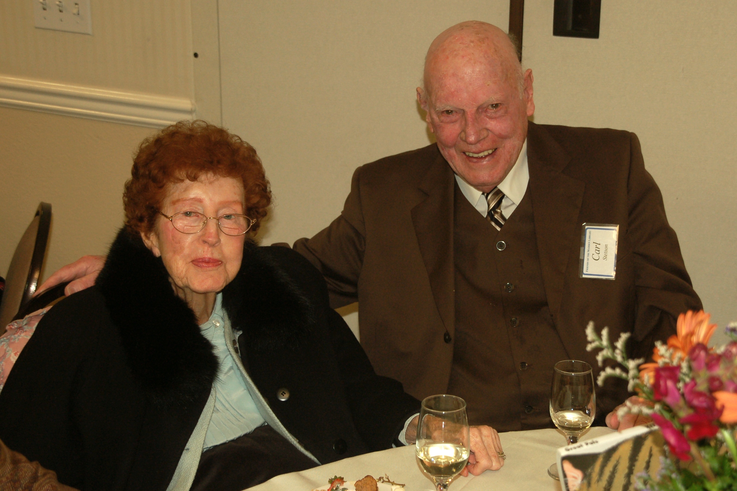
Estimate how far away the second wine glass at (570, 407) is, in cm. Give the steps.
Edge pixels: (571, 360), (571, 444)
Real span ≈ 12.7 cm
Apparent span = 444 − 360 = 84 px
Focal length ≈ 1230 px
Distance = focal length × real span ÷ apparent span = 1230 × 12.7 ÷ 84 = 186.0 cm
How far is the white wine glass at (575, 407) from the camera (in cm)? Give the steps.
Edge pixels: (571, 359), (571, 443)
Real span ≈ 12.7 cm
Apparent span = 443 − 359 = 84 px
Distance = focal length × real span ÷ apparent span = 1230 × 12.7 ÷ 84 = 186.0 cm
